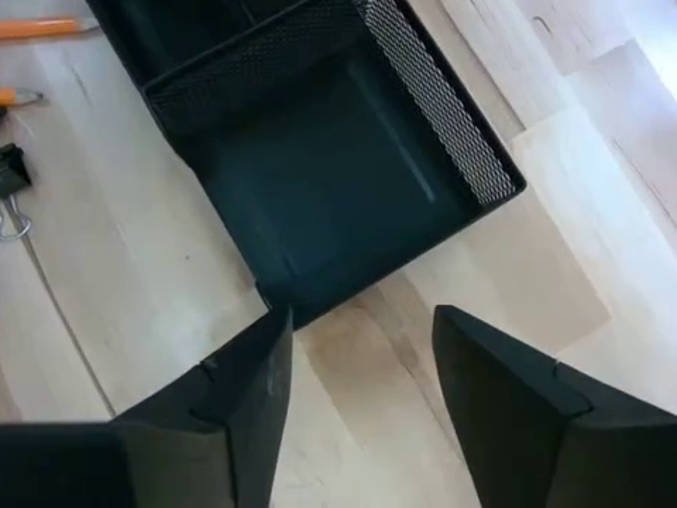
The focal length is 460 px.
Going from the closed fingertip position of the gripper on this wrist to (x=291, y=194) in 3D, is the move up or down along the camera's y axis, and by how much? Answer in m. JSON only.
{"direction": "up", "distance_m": 0.046}

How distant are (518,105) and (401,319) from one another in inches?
4.67

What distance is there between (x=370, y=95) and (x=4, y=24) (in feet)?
0.577

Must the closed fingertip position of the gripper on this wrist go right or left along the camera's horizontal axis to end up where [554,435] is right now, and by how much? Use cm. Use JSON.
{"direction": "right", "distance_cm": 2.1}

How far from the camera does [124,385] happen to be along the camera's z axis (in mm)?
200

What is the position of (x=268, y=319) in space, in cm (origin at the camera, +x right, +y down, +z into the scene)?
(-1.5, 1.4, 9.6)

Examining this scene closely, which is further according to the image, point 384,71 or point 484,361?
point 384,71

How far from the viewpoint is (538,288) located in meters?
0.214

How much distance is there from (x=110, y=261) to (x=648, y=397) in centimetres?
25.3

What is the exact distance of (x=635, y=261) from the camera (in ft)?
0.715

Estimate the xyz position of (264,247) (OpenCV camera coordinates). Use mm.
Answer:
(-34, -3, 209)

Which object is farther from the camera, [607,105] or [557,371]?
[607,105]

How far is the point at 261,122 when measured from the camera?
0.213m

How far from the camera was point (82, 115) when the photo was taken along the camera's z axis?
0.698 ft

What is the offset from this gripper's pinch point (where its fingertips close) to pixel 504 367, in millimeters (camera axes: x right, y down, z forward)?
(18, 0, -34)

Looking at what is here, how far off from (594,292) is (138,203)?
215mm

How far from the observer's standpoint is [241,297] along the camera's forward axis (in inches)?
8.17

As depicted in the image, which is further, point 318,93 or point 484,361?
point 318,93

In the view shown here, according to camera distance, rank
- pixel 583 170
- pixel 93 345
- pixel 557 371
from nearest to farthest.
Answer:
pixel 557 371 < pixel 93 345 < pixel 583 170

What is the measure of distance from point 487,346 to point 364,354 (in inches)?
5.01

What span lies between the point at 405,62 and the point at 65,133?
160 mm

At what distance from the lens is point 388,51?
0.206m

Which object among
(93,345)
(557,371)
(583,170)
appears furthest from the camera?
(583,170)

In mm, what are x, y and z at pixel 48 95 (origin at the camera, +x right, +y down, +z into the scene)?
(-137, -75, 213)

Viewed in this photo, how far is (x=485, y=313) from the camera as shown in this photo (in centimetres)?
21.2

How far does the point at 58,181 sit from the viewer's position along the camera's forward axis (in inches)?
8.22

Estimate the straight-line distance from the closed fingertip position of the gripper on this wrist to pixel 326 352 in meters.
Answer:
0.102
